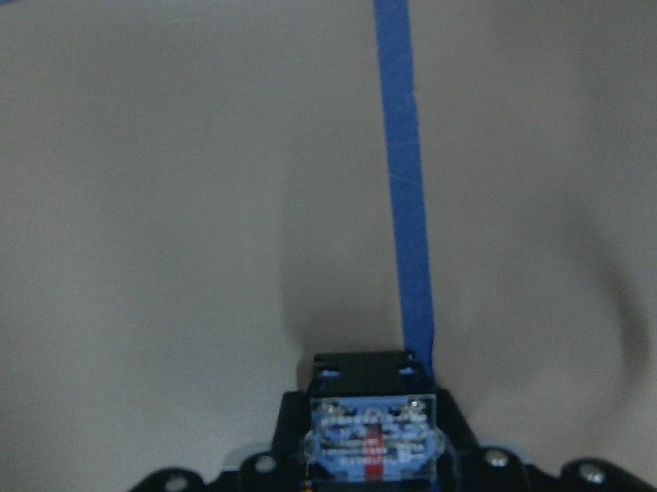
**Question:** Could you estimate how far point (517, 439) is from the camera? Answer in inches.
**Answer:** Close to 5.9 inches.

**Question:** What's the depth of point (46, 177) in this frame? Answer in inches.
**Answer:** That's 6.1 inches.

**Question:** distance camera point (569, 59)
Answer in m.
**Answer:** Maybe 0.132 meters.

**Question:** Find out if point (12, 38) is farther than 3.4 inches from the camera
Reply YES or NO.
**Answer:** YES.

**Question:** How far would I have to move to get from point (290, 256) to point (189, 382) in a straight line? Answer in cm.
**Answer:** I'd say 5.6 centimeters.

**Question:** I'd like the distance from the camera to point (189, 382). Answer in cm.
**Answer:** Approximately 16.1 centimeters.

